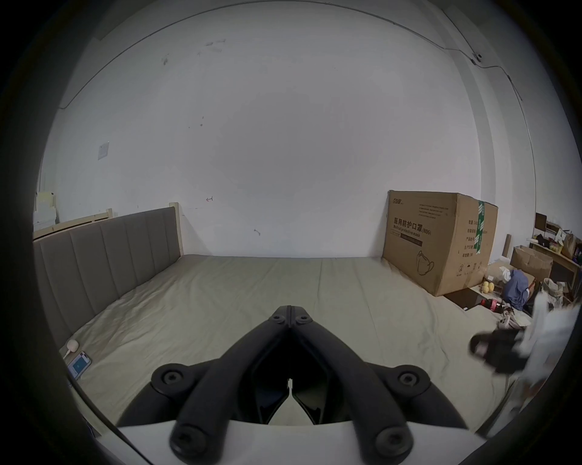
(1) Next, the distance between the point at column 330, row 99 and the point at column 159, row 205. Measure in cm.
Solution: 147.9 cm
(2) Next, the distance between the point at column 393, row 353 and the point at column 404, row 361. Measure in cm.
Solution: 4.4 cm
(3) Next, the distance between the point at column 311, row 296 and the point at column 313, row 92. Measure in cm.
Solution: 127.7 cm
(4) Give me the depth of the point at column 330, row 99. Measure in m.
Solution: 0.945 m
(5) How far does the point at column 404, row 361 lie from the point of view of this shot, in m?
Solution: 0.324 m
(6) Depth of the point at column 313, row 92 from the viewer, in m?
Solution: 0.932 m
